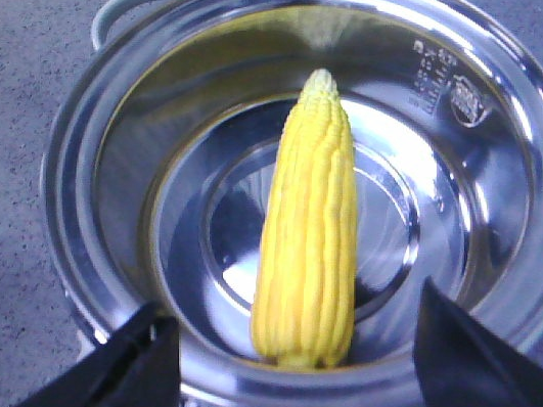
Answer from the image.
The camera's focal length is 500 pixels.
Which has the lower depth value, the point at 399,73 or the point at 344,269?
=> Of the point at 399,73 and the point at 344,269, the one in front from the camera's view is the point at 344,269.
For this image, is the camera closer to the point at 239,320 or not, when compared with the point at 370,364?
=> No.
Which of these is closer to the viewer: the point at 16,368 or the point at 334,226?
=> Checking the point at 16,368 against the point at 334,226, the one with less depth is the point at 334,226.
Tell me the distance between the camera and the point at 171,259.
=> The point at 171,259 is at a depth of 290 mm.
How far is the point at 334,226 to the point at 344,269?
=> The point at 334,226 and the point at 344,269 are 24 mm apart.
